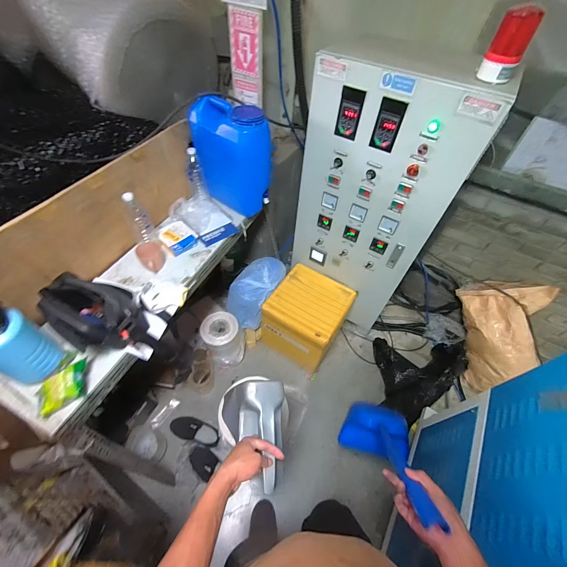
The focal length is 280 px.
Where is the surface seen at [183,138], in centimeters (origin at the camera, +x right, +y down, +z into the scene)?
(-39.0, -56.4, 107.1)

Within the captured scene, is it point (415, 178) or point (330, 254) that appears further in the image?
point (330, 254)

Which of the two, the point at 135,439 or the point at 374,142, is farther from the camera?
the point at 135,439

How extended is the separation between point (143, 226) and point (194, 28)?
1.113m

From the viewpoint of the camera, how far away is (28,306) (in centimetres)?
79.4

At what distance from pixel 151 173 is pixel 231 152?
31.4cm

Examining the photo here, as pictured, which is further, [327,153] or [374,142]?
[327,153]

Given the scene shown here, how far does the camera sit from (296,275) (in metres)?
1.592

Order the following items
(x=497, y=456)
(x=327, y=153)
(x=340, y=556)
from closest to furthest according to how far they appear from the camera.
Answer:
1. (x=340, y=556)
2. (x=497, y=456)
3. (x=327, y=153)

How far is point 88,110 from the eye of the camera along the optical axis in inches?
50.60

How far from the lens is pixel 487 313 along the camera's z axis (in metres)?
1.542

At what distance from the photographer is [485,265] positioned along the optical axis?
1.634 metres

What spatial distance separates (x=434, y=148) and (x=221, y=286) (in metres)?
1.489

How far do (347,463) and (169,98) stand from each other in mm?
2102

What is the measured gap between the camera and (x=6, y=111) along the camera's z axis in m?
1.183

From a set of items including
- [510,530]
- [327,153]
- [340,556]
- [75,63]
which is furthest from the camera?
[75,63]

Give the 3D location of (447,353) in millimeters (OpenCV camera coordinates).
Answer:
(959, 410, 1614)

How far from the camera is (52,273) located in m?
0.842

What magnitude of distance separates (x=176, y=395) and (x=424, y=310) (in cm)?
175.6

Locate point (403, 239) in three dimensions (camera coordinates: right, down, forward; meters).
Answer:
(0.516, -0.187, 1.182)

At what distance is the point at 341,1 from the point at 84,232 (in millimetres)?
1522

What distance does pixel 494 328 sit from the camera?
5.000 ft

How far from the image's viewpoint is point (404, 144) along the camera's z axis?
36.75 inches
